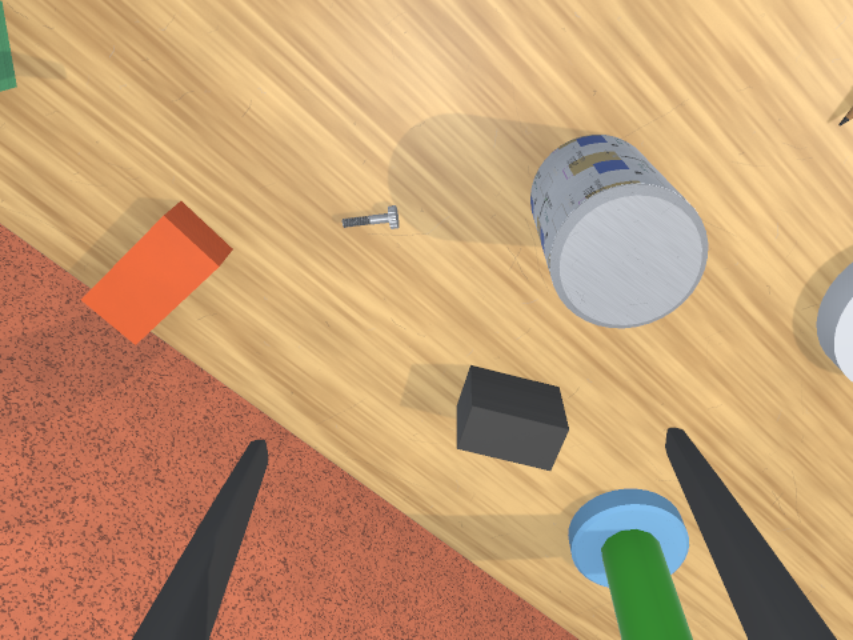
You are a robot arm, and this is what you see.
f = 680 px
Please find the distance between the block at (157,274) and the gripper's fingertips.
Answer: The gap is 0.333 metres.
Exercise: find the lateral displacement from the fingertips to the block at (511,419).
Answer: Just about 0.040 metres to the right.
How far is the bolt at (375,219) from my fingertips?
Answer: Distance is 0.292 metres.
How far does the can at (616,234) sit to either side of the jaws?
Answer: Roughly 0.075 metres to the right.
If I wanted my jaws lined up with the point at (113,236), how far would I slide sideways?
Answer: 0.219 metres to the left, approximately.
